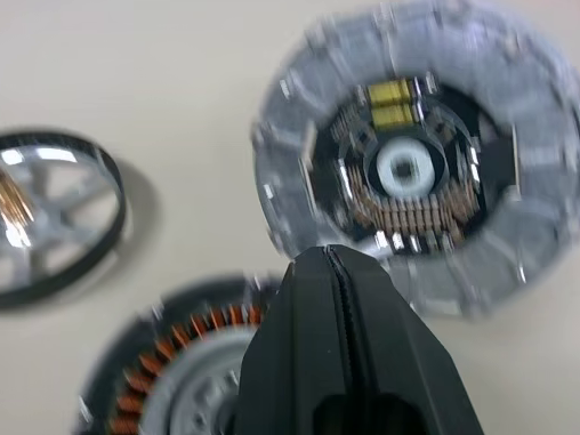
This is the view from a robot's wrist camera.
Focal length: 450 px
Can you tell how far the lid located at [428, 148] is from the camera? 12.7 cm
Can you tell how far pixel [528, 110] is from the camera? 11.2 cm
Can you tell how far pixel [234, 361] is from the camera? 13.6 cm
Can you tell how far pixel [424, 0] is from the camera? 11.2 cm
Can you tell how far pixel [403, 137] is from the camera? 12.8 cm
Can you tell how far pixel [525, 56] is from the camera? 10.9 cm
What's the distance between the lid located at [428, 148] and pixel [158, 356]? 10.0 cm
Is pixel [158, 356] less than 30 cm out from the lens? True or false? true
